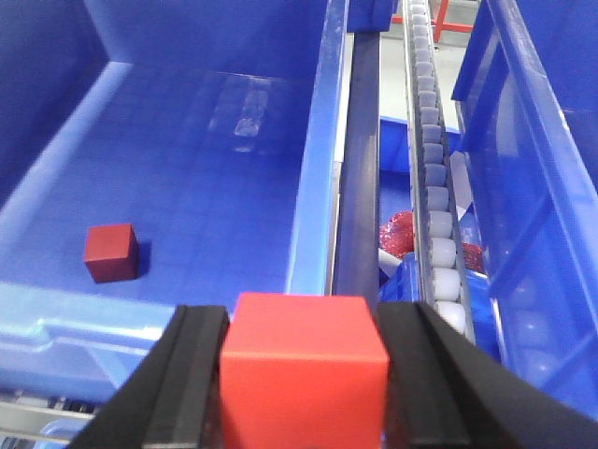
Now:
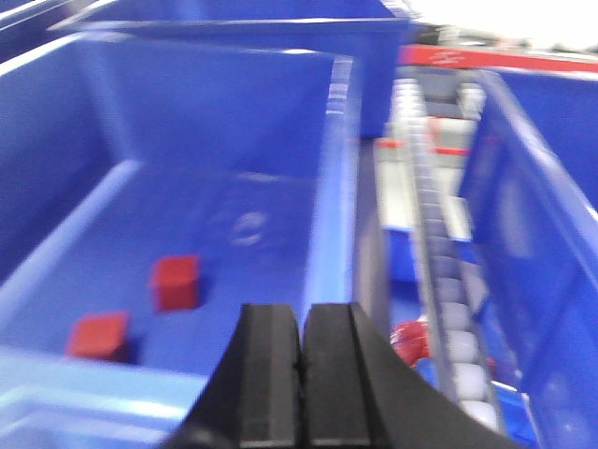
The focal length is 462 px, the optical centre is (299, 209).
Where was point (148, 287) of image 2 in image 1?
[150, 195]
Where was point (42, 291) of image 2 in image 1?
[50, 199]
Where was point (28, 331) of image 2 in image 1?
[43, 238]
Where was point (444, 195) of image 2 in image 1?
[443, 96]
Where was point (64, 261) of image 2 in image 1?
[67, 169]
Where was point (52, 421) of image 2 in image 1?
[77, 342]
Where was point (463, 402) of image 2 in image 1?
[438, 302]
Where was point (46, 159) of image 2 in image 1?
[35, 63]
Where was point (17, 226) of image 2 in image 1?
[17, 134]
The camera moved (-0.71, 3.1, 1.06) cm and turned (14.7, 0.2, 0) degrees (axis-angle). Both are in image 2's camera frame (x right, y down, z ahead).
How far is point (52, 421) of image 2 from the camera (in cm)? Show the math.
In image 1: (77, 342)
Lens distortion: small
Corrected for the turn = (77, 342) rotated by (-14.7, -0.2, 0) degrees = (49, 484)
Parallax in y = 484 - 421 = 63 px
Pixels from centre = 484 - 209 = 275 px
Depth = (focal length × move down - pixels from centre × move ahead) / parallax = (462 × 3.1 - 275 × 1.06) / 63 = (1432.2 - 291.5) / 63 = 1140.7 / 63 = 18.1 cm
